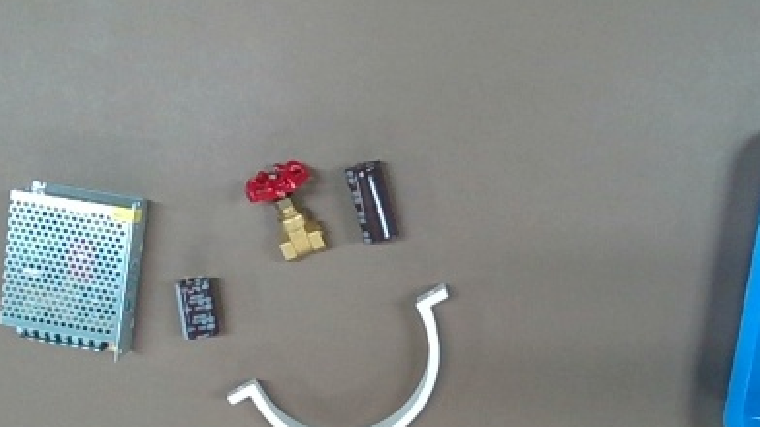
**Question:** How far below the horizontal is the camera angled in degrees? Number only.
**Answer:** 86

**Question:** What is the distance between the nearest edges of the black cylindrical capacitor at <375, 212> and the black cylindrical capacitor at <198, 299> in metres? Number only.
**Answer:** 0.13

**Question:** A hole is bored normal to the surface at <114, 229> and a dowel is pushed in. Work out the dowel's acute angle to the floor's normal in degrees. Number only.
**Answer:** 4

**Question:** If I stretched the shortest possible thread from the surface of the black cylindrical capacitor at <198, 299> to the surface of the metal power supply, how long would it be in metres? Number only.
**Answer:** 0.03

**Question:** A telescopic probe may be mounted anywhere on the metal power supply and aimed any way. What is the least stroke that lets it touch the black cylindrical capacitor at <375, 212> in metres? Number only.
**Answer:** 0.16

